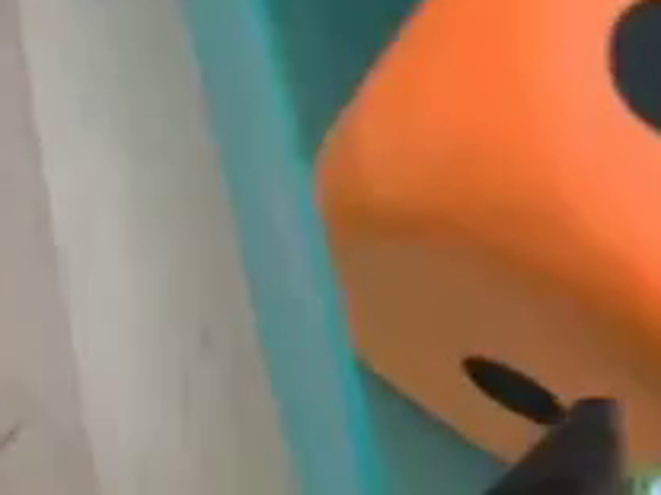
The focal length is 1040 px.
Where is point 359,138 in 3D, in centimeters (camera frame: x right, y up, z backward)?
(0.3, 1.1, -11.1)

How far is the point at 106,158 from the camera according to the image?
174mm

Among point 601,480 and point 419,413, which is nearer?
point 601,480

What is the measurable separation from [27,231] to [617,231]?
10.0 centimetres

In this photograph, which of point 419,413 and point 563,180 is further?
point 419,413

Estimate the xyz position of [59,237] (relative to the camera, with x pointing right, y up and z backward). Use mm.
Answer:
(-39, 1, -169)

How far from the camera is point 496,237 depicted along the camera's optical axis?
0.104 metres

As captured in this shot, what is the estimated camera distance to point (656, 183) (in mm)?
100

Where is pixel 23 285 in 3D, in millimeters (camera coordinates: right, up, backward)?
(-43, -6, -166)

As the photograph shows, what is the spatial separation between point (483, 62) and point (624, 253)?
24 millimetres

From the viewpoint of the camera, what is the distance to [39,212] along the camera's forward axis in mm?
169

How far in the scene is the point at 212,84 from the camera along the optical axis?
0.177m

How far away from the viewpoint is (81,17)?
179 mm

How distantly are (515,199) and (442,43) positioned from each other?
0.71 inches

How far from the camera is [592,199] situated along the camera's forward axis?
0.323 feet

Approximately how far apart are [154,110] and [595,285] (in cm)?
9.7

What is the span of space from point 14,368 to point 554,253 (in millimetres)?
92

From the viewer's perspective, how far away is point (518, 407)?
0.135 m

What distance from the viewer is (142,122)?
17.6cm

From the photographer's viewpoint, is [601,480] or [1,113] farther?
[1,113]

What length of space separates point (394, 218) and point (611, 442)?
34 millimetres
